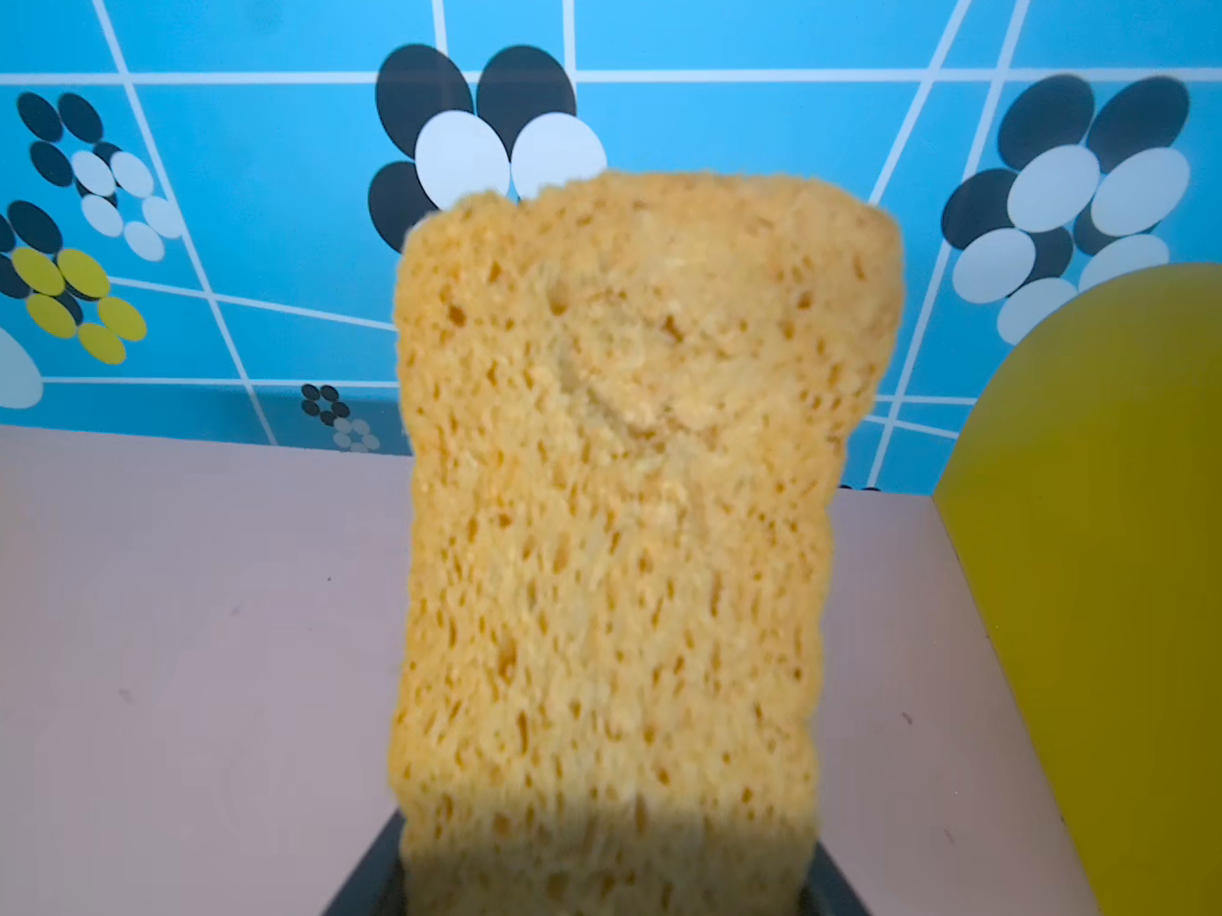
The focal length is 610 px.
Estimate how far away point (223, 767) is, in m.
0.200
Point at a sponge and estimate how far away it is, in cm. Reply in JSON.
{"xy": [645, 329], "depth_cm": 6.8}
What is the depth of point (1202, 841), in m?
0.143
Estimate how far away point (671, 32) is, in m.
0.327
